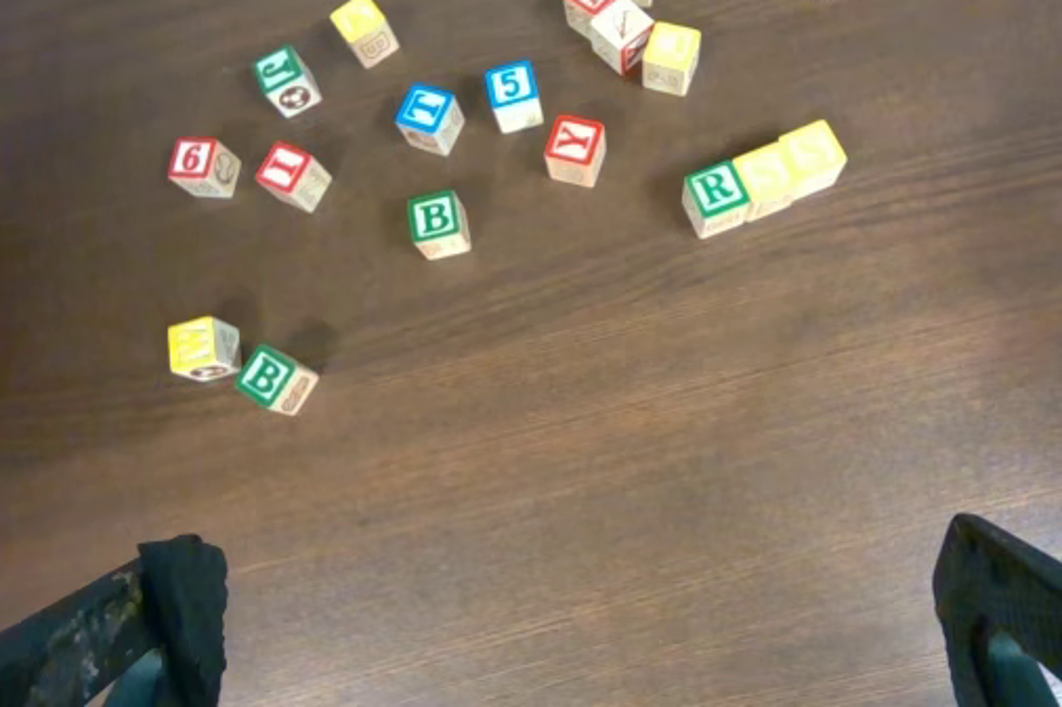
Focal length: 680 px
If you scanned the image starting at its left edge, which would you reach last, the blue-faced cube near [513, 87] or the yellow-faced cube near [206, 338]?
the blue-faced cube

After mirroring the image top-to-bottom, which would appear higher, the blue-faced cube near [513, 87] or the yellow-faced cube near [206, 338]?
the yellow-faced cube

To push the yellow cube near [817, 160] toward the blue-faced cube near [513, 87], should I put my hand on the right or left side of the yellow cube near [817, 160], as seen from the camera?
right

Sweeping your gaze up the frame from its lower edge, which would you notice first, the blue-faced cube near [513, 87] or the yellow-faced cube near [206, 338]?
the yellow-faced cube

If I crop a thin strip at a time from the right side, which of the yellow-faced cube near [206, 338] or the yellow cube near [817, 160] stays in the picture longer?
the yellow-faced cube

